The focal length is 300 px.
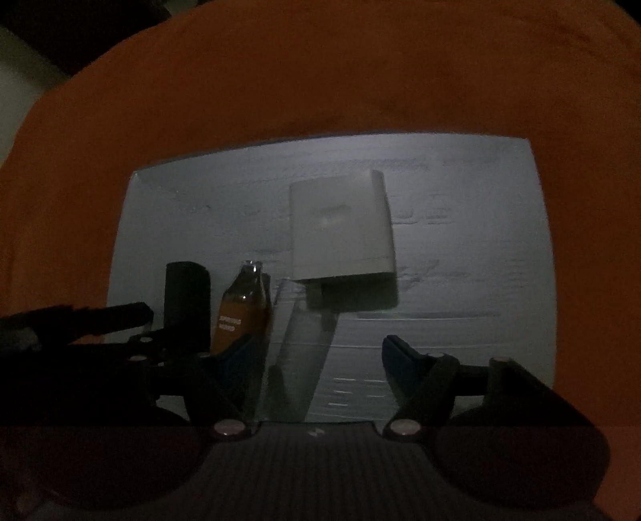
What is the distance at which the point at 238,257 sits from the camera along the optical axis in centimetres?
18.9

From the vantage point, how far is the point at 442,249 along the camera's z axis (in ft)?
0.53

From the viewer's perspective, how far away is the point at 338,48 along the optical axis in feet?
0.80

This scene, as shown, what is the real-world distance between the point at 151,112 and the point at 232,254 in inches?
11.01

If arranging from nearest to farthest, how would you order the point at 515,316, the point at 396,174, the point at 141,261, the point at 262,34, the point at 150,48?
1. the point at 515,316
2. the point at 396,174
3. the point at 141,261
4. the point at 262,34
5. the point at 150,48

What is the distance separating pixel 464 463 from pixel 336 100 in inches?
10.49

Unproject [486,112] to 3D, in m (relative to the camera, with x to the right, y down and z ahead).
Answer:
(0.137, -0.134, 0.195)

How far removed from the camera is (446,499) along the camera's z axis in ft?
0.11

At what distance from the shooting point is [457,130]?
0.653 ft

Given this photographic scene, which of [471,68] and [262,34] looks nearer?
[471,68]

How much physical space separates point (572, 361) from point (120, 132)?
55.7 centimetres

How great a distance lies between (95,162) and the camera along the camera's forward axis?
0.32m

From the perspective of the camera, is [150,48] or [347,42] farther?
[150,48]

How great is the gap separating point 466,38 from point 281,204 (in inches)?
10.48

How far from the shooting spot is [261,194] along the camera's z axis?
0.634 feet

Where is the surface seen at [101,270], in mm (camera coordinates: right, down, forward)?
(-254, -3, 274)

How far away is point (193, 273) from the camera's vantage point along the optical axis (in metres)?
0.18

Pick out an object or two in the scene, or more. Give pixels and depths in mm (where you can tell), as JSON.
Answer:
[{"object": "clear tube", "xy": [298, 360]}, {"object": "white charger block", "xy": [340, 228], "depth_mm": 149}]
